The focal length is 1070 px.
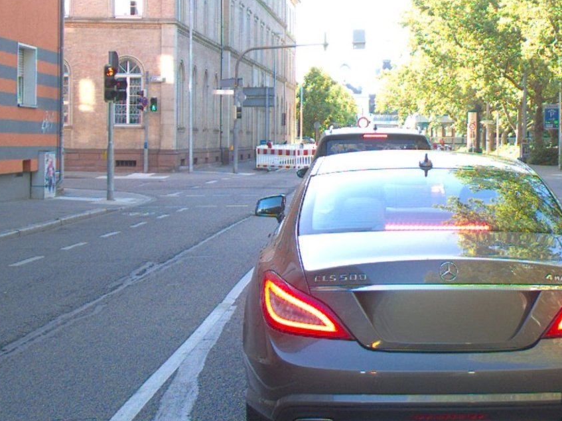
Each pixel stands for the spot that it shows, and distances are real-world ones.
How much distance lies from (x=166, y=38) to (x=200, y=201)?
1925cm

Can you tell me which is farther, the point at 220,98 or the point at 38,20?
the point at 220,98

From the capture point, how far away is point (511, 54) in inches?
2532

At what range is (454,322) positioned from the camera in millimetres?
4602

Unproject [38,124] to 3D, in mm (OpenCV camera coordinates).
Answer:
(-5717, -1978, 26348)

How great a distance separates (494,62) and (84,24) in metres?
37.4

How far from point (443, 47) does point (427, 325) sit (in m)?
69.7

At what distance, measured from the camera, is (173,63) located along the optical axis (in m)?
44.7

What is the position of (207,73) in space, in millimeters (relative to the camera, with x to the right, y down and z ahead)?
(-3559, -6410, 52827)

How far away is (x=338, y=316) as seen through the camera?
4617 mm

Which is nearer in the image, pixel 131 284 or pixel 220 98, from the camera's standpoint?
pixel 131 284

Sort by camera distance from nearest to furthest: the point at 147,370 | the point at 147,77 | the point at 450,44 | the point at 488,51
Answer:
1. the point at 147,370
2. the point at 147,77
3. the point at 488,51
4. the point at 450,44

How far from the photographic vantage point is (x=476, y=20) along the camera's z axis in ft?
211

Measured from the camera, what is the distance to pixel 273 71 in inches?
2993

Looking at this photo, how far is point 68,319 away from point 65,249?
595 centimetres

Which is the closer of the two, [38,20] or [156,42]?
[38,20]

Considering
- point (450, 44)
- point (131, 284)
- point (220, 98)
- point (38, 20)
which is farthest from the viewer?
point (450, 44)

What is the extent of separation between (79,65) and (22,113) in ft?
66.8

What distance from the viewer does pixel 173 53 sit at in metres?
44.7

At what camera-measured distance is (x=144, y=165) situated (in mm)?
45078

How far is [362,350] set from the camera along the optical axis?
4.56 metres

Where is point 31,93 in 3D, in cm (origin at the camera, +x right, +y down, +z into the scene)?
(-589, -266, 2626)

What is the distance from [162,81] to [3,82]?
20883mm
